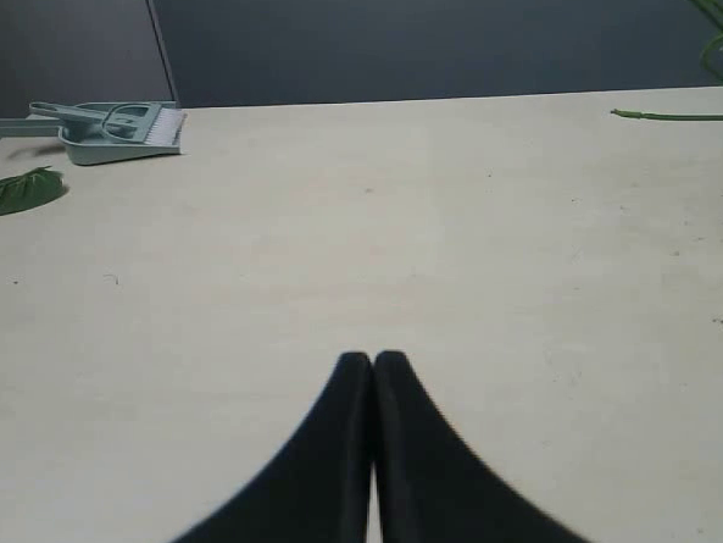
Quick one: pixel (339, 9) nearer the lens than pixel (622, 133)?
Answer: No.
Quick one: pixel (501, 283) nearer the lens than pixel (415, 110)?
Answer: Yes.
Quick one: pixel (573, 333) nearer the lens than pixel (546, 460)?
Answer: No.
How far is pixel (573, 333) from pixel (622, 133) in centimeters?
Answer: 29.5
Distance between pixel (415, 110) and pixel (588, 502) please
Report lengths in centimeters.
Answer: 45.9
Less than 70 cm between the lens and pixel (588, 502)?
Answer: Yes.
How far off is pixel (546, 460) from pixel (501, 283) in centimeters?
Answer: 13.5
